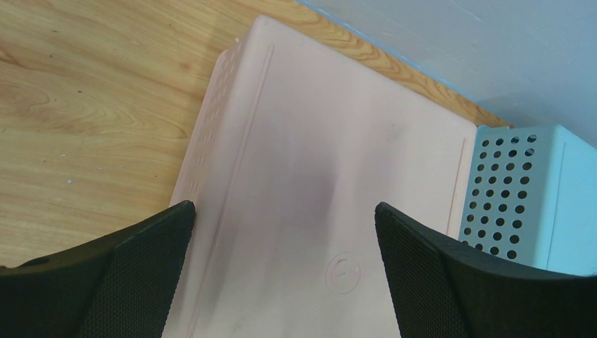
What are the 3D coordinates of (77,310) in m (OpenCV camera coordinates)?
(-0.051, 0.033, 0.070)

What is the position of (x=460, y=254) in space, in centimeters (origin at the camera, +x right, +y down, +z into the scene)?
(4.5, 2.4, 8.1)

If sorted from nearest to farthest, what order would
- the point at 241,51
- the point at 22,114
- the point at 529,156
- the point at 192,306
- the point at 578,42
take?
the point at 192,306
the point at 241,51
the point at 22,114
the point at 578,42
the point at 529,156

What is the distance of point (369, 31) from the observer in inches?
11.50

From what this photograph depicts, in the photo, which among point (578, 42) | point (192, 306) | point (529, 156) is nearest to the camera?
point (192, 306)

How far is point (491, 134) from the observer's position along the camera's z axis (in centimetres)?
34.2

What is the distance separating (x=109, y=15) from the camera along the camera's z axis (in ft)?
0.695

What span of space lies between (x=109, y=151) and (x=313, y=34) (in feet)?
0.640

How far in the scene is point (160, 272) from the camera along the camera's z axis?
112 millimetres

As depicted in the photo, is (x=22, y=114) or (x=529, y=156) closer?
(x=22, y=114)

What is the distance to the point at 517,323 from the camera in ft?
0.185

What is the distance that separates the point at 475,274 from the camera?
0.065 m

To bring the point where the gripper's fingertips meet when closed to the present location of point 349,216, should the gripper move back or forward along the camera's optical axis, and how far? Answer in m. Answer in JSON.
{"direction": "forward", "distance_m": 0.038}

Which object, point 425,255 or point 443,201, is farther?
point 443,201

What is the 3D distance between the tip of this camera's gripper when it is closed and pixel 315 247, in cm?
4.2

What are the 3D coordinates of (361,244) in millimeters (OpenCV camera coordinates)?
(41, 49, 189)

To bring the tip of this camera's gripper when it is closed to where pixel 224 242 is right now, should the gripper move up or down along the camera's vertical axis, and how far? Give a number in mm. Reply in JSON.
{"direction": "down", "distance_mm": 19}

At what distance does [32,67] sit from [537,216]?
417 millimetres

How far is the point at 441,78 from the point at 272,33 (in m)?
0.241

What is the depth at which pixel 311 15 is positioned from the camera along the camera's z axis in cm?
27.7

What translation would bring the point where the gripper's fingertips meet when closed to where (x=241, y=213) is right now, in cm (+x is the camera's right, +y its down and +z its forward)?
(-2.3, 0.4, 0.9)

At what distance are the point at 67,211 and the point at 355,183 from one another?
19.0 centimetres

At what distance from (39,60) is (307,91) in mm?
176

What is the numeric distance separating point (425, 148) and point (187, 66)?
18.8cm

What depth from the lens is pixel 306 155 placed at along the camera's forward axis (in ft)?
0.577

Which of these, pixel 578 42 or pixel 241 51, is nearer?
pixel 241 51

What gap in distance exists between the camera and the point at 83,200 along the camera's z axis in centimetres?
20.2
